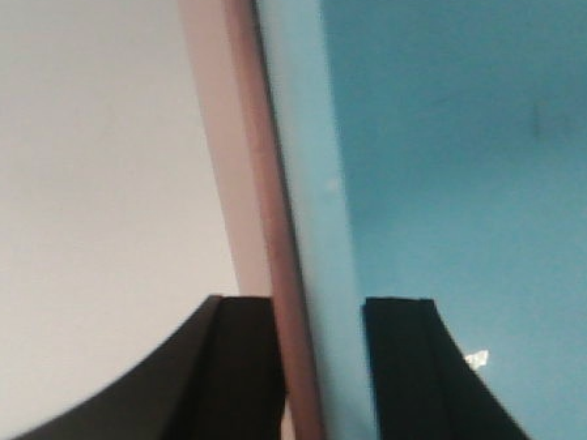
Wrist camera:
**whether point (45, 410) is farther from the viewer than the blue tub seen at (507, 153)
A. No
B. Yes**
B

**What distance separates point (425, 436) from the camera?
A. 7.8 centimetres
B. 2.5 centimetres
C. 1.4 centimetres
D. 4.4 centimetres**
A

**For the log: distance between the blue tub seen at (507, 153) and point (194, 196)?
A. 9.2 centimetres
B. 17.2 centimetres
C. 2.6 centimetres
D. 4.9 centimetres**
B

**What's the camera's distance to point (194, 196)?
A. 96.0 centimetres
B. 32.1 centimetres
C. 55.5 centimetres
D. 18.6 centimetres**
B

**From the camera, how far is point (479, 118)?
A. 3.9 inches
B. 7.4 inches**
B

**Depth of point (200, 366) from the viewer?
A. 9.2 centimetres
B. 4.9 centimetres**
A

